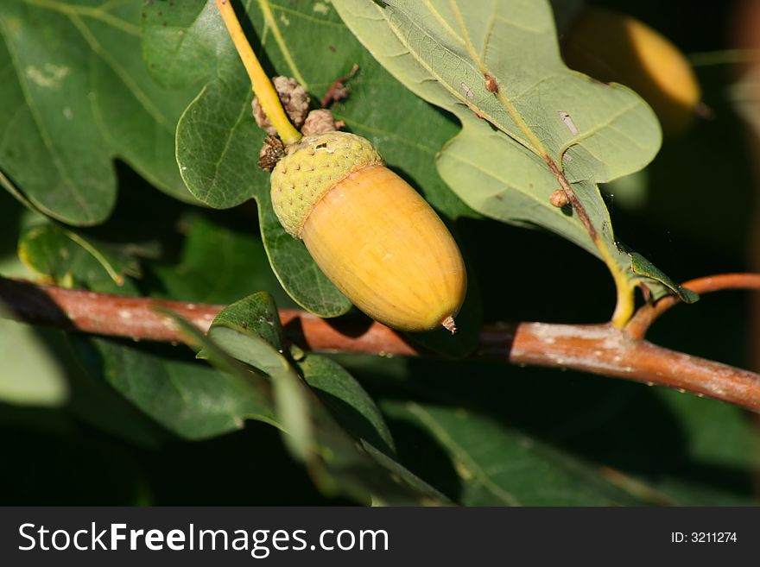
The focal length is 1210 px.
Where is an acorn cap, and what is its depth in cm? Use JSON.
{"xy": [315, 173], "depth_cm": 14.1}
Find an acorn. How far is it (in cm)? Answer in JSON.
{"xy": [370, 231], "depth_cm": 13.7}
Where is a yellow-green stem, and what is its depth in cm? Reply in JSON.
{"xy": [620, 289], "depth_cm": 16.0}
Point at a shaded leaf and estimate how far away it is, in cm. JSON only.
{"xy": [309, 412], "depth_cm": 12.3}
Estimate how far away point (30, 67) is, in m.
0.179
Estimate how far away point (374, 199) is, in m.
0.139
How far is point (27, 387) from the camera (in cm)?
20.5
